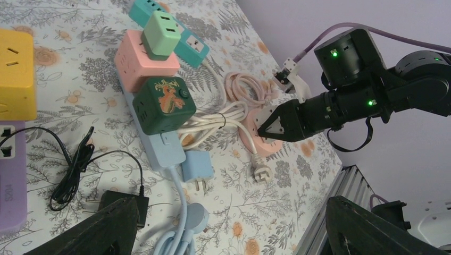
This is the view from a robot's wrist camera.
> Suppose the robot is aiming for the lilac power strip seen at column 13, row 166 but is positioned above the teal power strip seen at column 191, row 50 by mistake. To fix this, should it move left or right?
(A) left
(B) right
(A)
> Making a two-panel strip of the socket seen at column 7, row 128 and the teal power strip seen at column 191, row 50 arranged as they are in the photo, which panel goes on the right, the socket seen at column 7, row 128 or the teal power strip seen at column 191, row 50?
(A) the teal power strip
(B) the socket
(A)
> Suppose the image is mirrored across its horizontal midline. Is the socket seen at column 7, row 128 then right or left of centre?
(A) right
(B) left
(B)
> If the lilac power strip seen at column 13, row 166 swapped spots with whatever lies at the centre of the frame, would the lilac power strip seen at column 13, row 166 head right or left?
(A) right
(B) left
(A)
